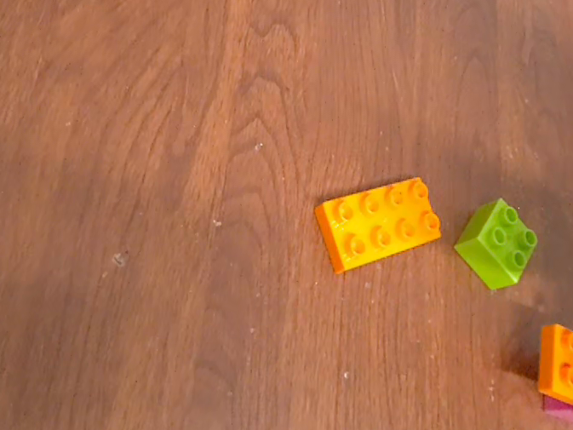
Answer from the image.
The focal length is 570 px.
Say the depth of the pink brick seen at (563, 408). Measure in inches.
Depth: 12 inches.
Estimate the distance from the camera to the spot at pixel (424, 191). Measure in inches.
It's roughly 12 inches from the lens.
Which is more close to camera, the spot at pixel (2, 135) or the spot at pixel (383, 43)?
The spot at pixel (2, 135) is closer to the camera.
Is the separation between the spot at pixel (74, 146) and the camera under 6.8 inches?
no
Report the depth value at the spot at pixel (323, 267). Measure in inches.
About 11 inches from the camera.
